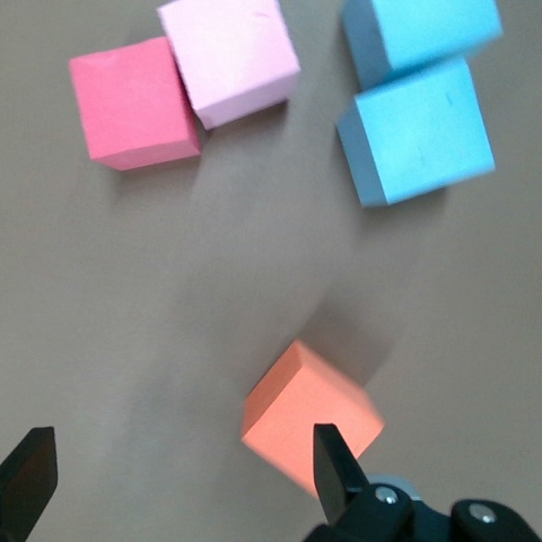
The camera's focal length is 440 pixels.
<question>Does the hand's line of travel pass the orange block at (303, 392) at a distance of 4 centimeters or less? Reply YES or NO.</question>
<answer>NO</answer>
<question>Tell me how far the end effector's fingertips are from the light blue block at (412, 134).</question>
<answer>About 19.5 centimeters.</answer>
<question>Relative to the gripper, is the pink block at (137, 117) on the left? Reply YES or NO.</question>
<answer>YES</answer>
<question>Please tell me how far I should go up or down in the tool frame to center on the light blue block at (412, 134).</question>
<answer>Shift 12.6 centimeters up.</answer>
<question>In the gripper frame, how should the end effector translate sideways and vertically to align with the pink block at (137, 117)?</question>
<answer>The sideways and vertical offset from the gripper's axis to the pink block at (137, 117) is 3.2 centimeters left and 13.8 centimeters up.</answer>
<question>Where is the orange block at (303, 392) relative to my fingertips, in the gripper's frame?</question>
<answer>Move 6.5 centimeters right, 2.3 centimeters down and 9.5 centimeters forward.</answer>
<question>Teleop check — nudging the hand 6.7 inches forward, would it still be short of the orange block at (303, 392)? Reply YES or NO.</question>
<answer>NO</answer>
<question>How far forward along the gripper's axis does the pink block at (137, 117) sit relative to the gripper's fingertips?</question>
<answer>Around 10.4 centimeters to go.</answer>
